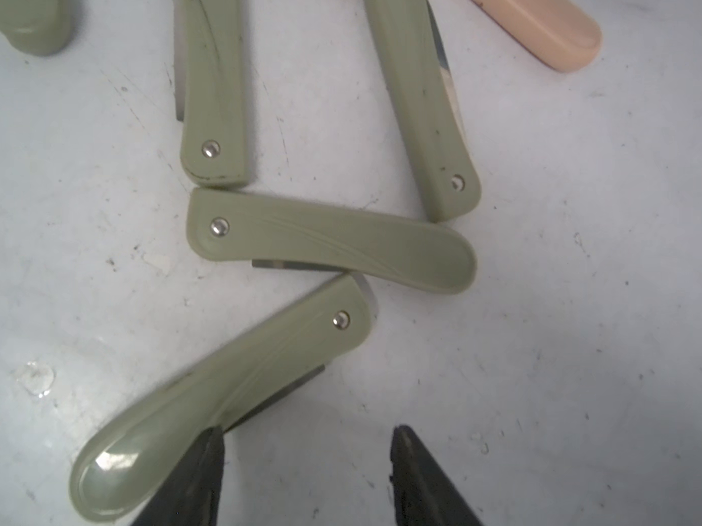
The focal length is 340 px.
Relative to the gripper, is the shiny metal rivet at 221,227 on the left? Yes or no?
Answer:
Yes.
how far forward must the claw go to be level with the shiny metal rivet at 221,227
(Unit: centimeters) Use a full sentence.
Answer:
In the gripper's forward direction, the gap from the tips to the shiny metal rivet at 221,227 measures 3.8 centimeters.
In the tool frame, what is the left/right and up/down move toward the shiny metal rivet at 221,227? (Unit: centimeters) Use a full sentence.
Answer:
The sideways and vertical offset from the gripper's axis to the shiny metal rivet at 221,227 is 2.9 centimeters to the left and 4.5 centimeters up.
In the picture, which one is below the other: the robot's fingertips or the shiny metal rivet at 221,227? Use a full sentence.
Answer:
In the picture, the robot's fingertips are below the shiny metal rivet at 221,227.
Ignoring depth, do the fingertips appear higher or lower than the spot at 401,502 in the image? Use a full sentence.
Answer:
In the image, the fingertips appear higher than the spot at 401,502.
